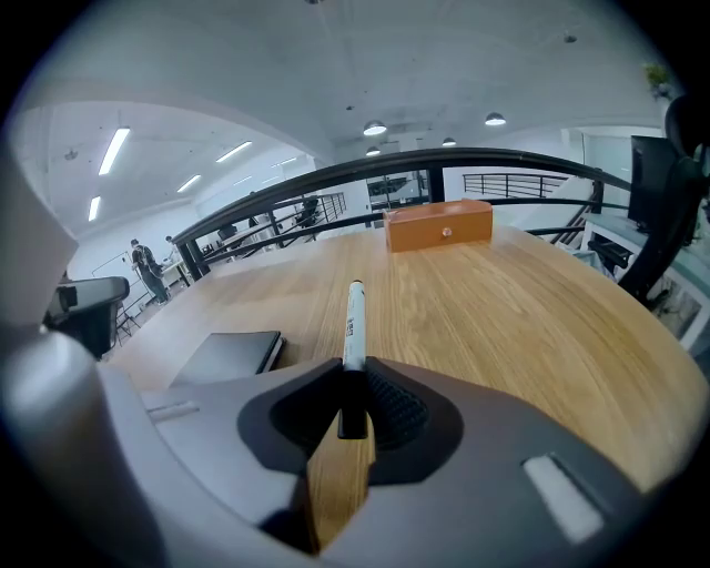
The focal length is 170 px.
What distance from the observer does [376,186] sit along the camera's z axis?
670.0 cm

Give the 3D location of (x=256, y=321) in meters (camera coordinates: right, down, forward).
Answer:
(-0.163, 0.073, 0.249)

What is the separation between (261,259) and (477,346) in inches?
27.33

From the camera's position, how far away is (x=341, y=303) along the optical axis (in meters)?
0.248

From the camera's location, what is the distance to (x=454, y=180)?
5.934 meters

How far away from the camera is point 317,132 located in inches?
142.29

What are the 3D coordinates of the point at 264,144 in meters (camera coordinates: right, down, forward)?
(-2.592, -3.781, 3.696)

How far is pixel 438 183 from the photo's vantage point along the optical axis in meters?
0.604

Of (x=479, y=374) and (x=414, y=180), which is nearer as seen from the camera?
(x=479, y=374)

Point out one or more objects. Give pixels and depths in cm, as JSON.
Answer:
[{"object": "white marker pen", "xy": [353, 317], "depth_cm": 13.8}]

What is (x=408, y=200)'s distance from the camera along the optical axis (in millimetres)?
6786

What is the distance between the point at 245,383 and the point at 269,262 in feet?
1.763

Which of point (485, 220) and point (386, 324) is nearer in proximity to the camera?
point (386, 324)

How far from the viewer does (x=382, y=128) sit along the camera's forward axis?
2.935 metres

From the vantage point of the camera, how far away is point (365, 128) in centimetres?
296.1

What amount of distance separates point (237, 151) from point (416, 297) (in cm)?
599.5

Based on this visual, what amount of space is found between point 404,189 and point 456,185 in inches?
90.25

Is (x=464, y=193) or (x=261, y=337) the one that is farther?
(x=464, y=193)
